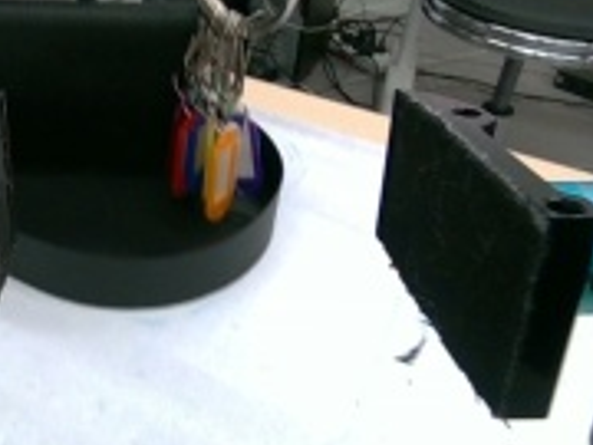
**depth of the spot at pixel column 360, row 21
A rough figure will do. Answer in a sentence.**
The range from the camera to the spot at pixel column 360, row 21 is 2137 millimetres.

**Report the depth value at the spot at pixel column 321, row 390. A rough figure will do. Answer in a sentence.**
The photo places the spot at pixel column 321, row 390 at a depth of 293 millimetres.

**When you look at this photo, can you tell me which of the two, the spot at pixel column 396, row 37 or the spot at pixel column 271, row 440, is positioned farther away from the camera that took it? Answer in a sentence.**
Between the spot at pixel column 396, row 37 and the spot at pixel column 271, row 440, the more distant from the lens is the spot at pixel column 396, row 37.

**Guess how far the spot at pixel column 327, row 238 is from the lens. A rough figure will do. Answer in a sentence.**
Measured from the camera, the spot at pixel column 327, row 238 is 370 millimetres away.

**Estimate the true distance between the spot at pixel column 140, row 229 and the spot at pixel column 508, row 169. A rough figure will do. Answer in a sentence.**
The Euclidean distance from the spot at pixel column 140, row 229 to the spot at pixel column 508, row 169 measures 276 millimetres.

